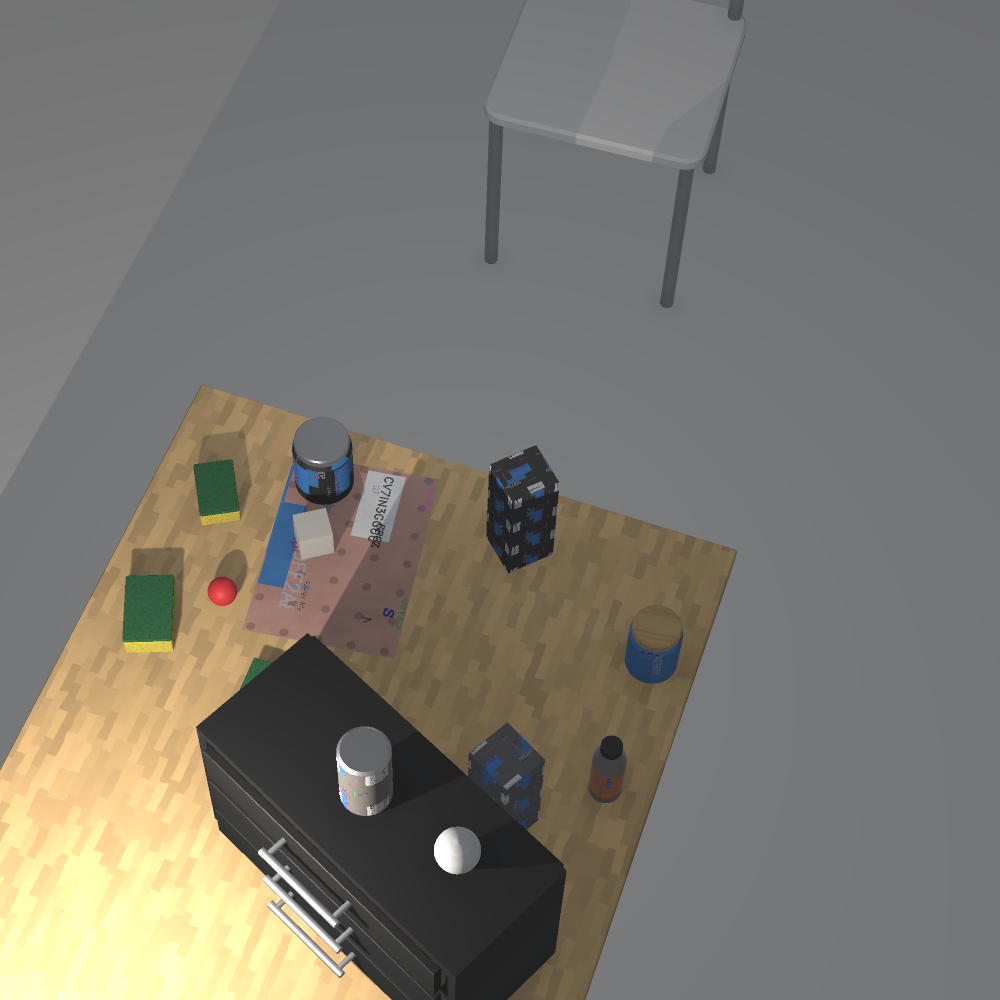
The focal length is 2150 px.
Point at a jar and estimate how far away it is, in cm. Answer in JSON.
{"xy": [654, 644], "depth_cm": 298.4}
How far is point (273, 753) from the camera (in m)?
2.689
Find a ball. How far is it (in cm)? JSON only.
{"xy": [457, 850], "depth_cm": 256.8}
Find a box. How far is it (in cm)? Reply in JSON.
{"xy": [522, 508], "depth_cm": 302.4}
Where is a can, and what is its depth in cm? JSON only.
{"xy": [365, 770], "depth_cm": 254.7}
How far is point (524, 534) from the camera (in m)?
3.089
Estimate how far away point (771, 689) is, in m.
3.991
